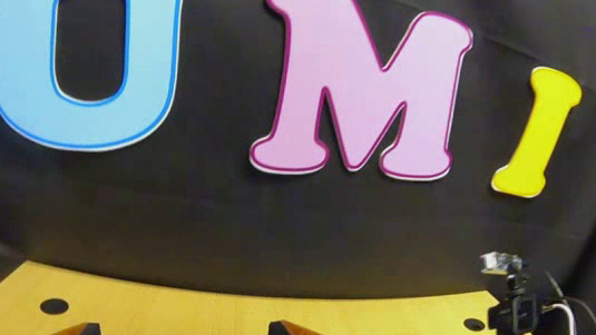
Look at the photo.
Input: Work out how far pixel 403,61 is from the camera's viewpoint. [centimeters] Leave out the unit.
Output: 51.4
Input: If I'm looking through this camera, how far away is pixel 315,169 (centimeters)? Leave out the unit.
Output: 54.5
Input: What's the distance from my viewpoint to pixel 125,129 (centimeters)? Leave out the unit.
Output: 45.4
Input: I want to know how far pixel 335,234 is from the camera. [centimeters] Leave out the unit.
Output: 61.4
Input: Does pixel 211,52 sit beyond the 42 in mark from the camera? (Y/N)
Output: N.
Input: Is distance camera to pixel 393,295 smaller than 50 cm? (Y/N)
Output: N.
